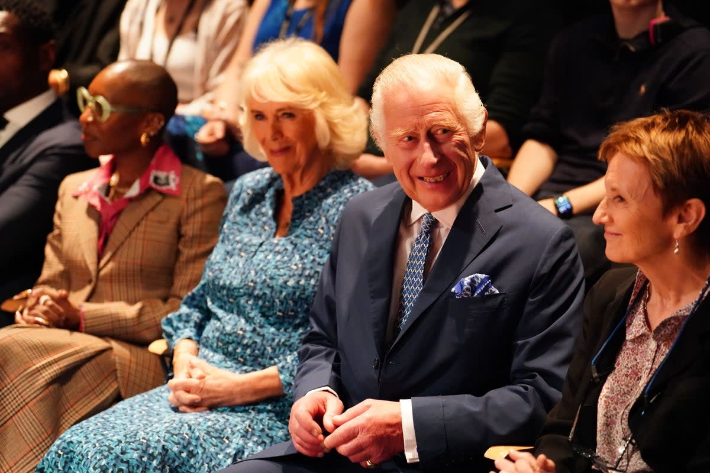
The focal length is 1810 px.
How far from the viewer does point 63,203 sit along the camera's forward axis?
7.13m

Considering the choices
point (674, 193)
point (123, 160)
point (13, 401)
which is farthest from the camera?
point (123, 160)

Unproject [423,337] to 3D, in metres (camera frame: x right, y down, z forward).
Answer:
(0.17, 0.25, 4.54)

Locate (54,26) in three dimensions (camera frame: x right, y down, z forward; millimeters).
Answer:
(-1464, -1024, 8820)

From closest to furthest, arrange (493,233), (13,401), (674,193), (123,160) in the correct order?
(674,193) < (493,233) < (13,401) < (123,160)

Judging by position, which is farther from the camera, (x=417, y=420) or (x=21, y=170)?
(x=21, y=170)

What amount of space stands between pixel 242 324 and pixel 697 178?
7.80ft

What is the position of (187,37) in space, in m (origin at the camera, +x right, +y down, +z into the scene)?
(-0.83, -0.98, 8.92)

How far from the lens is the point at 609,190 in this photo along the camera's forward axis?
3.96 m

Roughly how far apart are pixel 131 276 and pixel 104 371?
1.56 feet

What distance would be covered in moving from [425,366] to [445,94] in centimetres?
69

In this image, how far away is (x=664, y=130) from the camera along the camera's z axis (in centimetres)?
379

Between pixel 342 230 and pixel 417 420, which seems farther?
pixel 342 230

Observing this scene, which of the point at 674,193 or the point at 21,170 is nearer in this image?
the point at 674,193

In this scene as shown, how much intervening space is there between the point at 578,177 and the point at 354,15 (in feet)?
5.90

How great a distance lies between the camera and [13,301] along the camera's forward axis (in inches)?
258

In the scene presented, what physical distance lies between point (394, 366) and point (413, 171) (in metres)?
0.51

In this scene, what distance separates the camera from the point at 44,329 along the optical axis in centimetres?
631

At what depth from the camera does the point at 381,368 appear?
4.67m

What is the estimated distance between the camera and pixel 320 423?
4773mm

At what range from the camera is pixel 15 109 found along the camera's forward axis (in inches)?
326

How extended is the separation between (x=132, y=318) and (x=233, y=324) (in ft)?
2.56

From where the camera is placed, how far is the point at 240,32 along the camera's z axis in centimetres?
902
